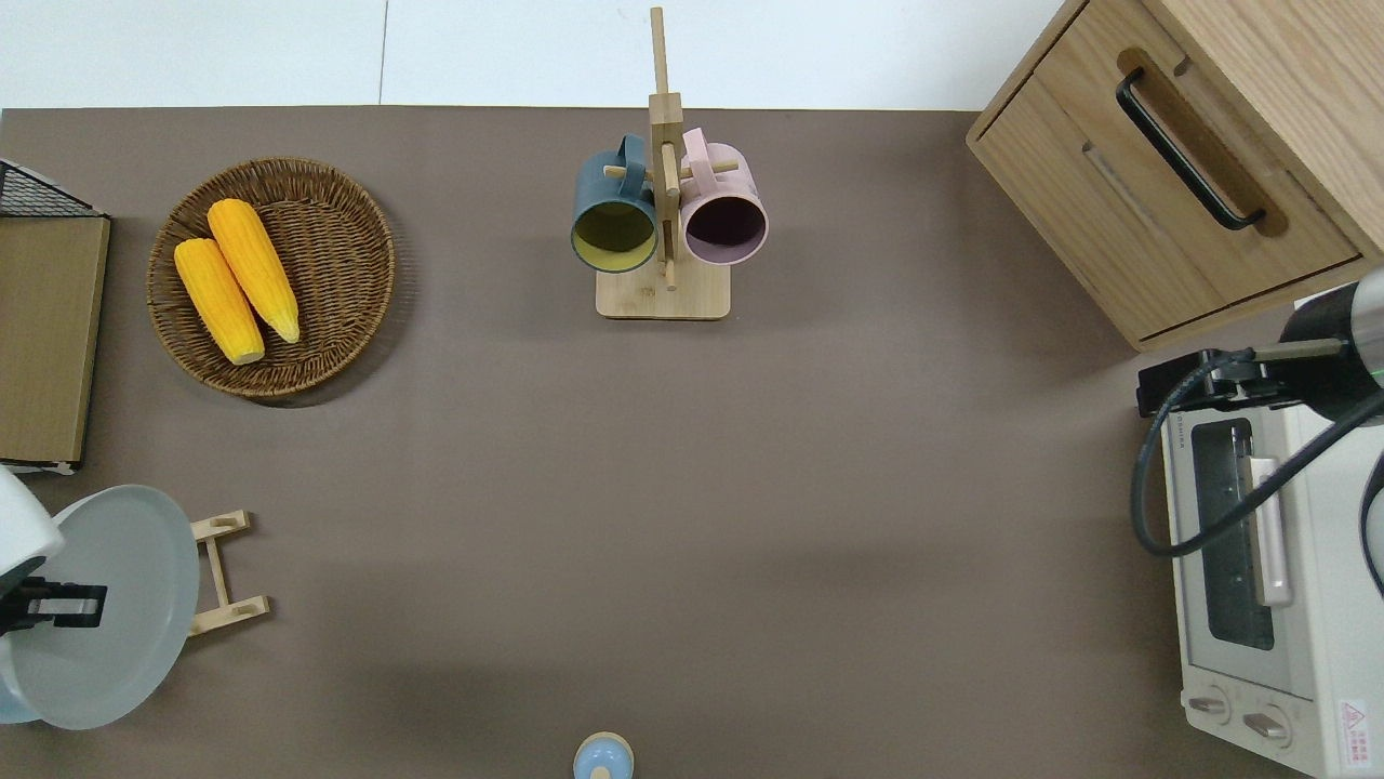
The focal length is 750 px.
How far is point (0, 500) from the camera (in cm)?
37.7
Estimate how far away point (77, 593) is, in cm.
47.5
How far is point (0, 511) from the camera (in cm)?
37.6
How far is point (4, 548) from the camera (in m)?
0.370
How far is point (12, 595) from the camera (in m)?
0.425
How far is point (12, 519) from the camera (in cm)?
37.6
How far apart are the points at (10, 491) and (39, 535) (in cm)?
2.7
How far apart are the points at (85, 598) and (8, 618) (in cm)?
5.3
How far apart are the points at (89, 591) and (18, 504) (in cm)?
12.0
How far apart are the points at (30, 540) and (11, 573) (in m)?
0.019
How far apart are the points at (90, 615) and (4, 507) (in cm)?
12.6
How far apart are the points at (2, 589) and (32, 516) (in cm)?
3.8
